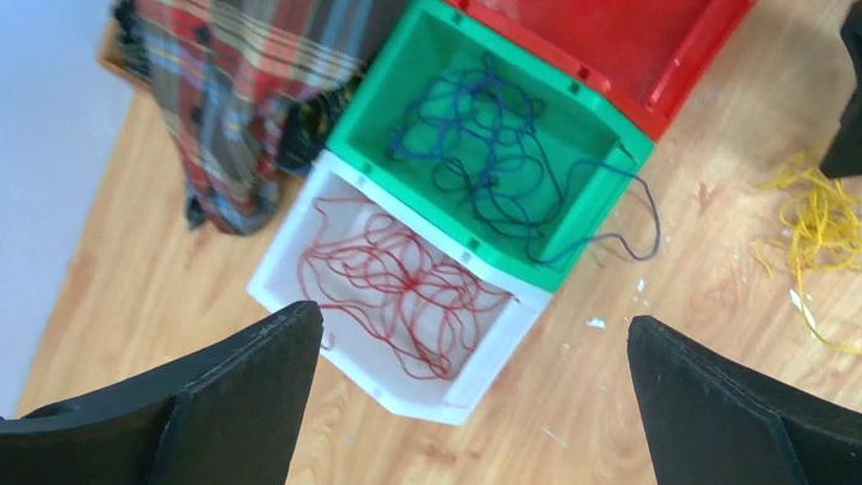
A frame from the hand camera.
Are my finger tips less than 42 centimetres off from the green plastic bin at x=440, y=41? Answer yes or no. yes
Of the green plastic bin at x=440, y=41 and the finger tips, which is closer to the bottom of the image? the finger tips
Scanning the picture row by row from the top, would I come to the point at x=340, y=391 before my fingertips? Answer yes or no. no
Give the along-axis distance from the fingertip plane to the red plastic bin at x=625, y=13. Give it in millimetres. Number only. 296
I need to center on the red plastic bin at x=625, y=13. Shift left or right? right
